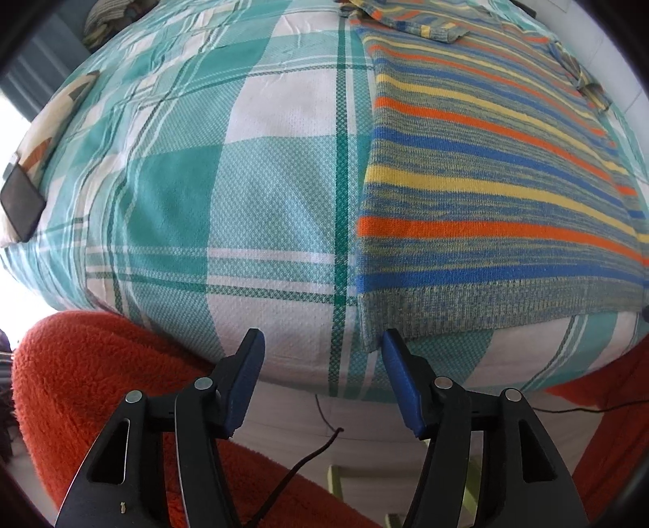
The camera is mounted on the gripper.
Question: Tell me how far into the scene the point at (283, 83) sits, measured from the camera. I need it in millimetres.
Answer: About 151 mm.

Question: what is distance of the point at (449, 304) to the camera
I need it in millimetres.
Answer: Maybe 118 mm.

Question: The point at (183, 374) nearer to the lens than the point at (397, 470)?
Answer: Yes.

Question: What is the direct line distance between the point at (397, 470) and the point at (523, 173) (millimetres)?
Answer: About 673 mm apart.

